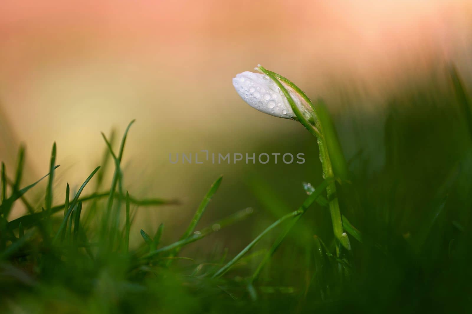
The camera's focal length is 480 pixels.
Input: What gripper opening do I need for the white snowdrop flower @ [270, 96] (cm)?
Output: Approximately 0.9 centimeters.
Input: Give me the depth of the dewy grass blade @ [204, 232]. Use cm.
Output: Approximately 12.7 centimeters.
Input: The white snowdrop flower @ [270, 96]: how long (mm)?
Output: Approximately 22 millimeters.
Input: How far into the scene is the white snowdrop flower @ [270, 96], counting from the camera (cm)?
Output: Approximately 11.9 centimeters.
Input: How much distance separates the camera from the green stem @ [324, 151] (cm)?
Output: Approximately 11.6 centimeters.
